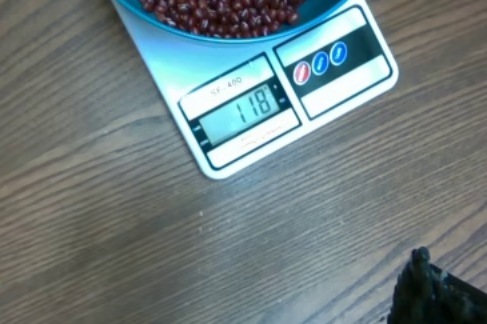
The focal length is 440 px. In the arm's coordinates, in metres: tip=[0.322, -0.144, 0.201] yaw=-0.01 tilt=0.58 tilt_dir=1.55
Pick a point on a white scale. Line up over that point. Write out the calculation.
White scale: at (254, 94)
Going straight down, the gripper lands at: (193, 212)
Error right in the image ≈ 0.040 m
Error up in the image ≈ 0.080 m
Image right, in the arm's axes = (cos(yaw), sin(yaw)) = (cos(-0.01), sin(-0.01)) = (1.000, -0.010)
Image up, in the arm's axes = (-sin(yaw), cos(yaw)) = (0.010, 1.000)
Move = error right × image right + error up × image up = 0.040 × (1.000, -0.010) + 0.080 × (0.010, 1.000) = (0.041, 0.080) m
Target = tip + move = (0.322, -0.144) + (0.041, 0.080) = (0.363, -0.064) m
Distance to move = √(0.041² + 0.080²) = 0.090 m
Lined up to begin with (within 0.02 m)? 0.090 ≥ 0.02, so no
